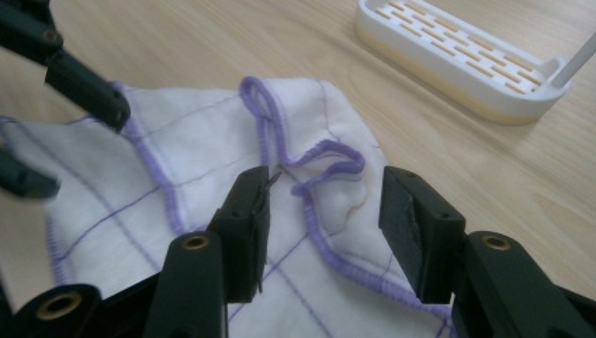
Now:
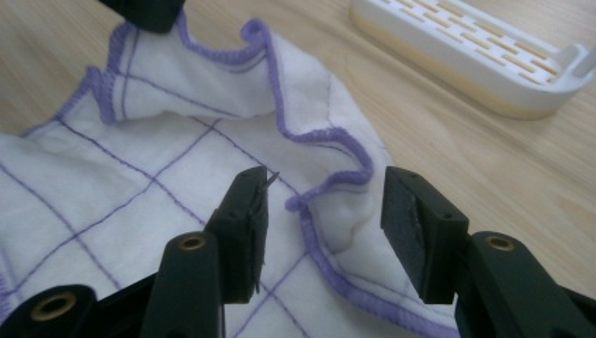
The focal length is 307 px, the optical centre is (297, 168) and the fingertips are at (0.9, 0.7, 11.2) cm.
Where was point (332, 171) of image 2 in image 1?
[331, 161]
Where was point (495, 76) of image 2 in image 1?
[482, 86]
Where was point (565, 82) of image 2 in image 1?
[545, 91]
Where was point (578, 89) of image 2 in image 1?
[557, 98]
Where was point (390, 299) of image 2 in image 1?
[375, 272]
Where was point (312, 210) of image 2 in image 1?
[314, 197]
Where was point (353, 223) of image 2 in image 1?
[348, 207]
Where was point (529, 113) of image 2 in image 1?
[513, 119]
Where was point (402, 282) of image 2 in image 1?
[387, 258]
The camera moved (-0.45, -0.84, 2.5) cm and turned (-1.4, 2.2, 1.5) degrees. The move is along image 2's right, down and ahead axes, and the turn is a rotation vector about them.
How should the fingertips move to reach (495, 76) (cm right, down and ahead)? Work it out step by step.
In image 1: (482, 86)
Lens distortion: small
Corrected for the turn = (482, 86) rotated by (1.4, -2.2, -1.5) degrees = (465, 75)
Parallax in x = 465 − 495 = -30 px
Pixels from centre = 465 − 297 = 168 px
Depth = (focal length × move right − pixels from centre × move ahead) ÷ parallax = (307 × (-0.45) − 168 × 2.5) ÷ (-30) = (-138.15 − 420) ÷ (-30) = -558.15 ÷ (-30) = 18.6 cm
Right of the camera = (x − centre x) × depth ÷ focal length = (495 − 297) × 18.6 ÷ 307 = 12.0 cm
Down from the camera = (y − centre y) × depth ÷ focal length = (76 − 168) × 18.6 ÷ 307 = -5.6 cm
From the fingertips = (right, down, depth) − fingertips = (12.0, -5.6, 18.6) − (0.9, 0.7, 11.2) = (11.1, -6.3, 7.4) cm
Would closing now pinch that exact spot? no
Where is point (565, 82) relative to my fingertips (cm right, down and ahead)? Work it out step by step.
In image 1: (545, 91)
Lens distortion: small
Corrected for the turn = (545, 91) rotated by (1.4, -2.2, -1.5) degrees = (526, 79)
Parallax in x = 526 − 565 = -39 px
Pixels from centre = 526 − 297 = 229 px
Depth = (focal length × move right − pixels from centre × move ahead) ÷ parallax = (307 × (-0.45) − 229 × 2.5) ÷ (-39) = (-138.15 − 572.5) ÷ (-39) = -710.65 ÷ (-39) = 18.2 cm
Right of the camera ≈ 16.1 cm
Down from the camera ≈ -5.2 cm
From the fingertips = (right, down, depth) − fingertips = (16.1, -5.2, 18.2) − (0.9, 0.7, 11.2) = (15.2, -5.9, 7.0) cm
Would closing now pinch that exact spot? no
